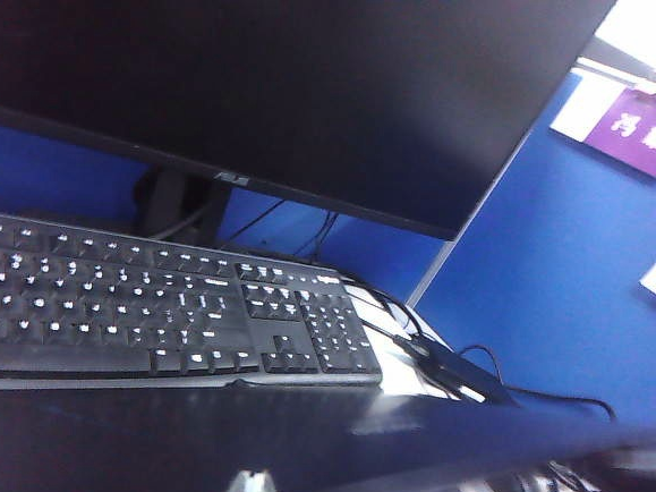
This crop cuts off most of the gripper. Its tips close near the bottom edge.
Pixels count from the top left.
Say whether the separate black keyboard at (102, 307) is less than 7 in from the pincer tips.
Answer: No.
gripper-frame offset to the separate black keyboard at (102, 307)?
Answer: 5.5 in left, 5.0 in down, 10.0 in forward.
